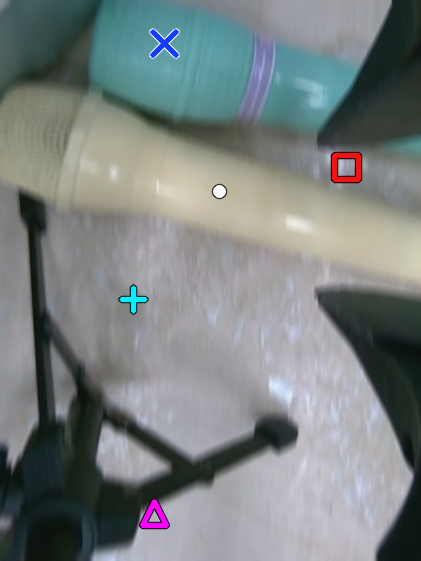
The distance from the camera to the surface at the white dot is 18 cm.
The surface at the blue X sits 16 cm from the camera.
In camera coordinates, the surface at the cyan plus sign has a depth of 22 cm.
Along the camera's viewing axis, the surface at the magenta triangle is 25 cm out.
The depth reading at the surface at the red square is 22 cm.
